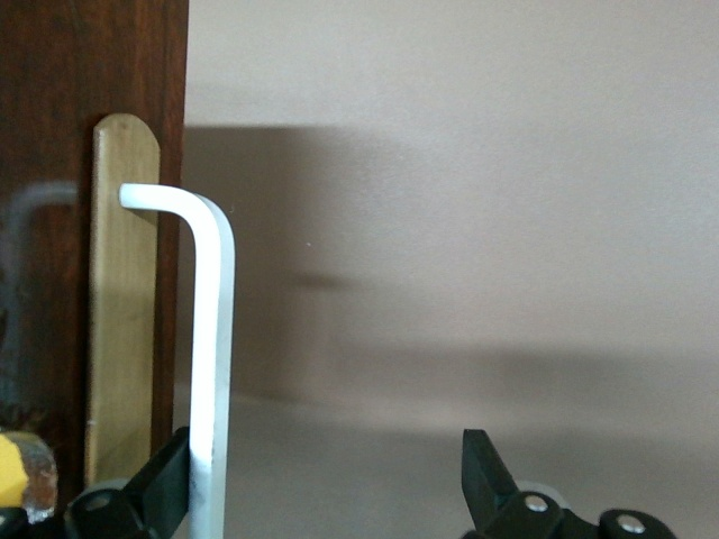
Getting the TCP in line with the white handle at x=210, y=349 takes 34 mm left and 44 mm up.
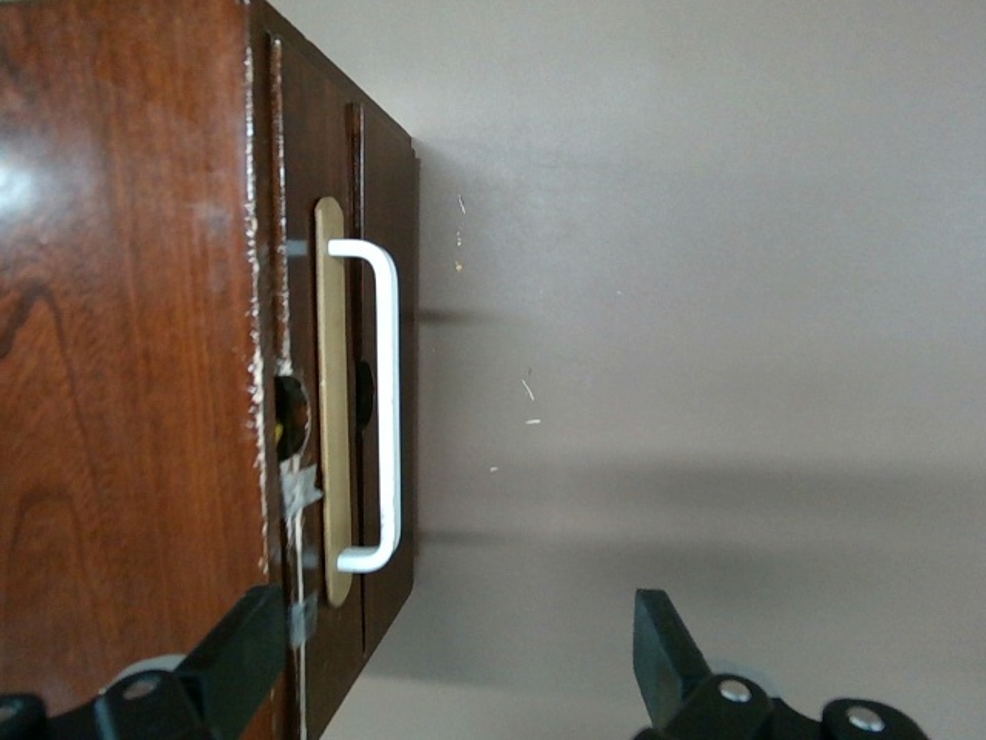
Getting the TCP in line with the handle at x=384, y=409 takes 45 mm left and 35 mm up.
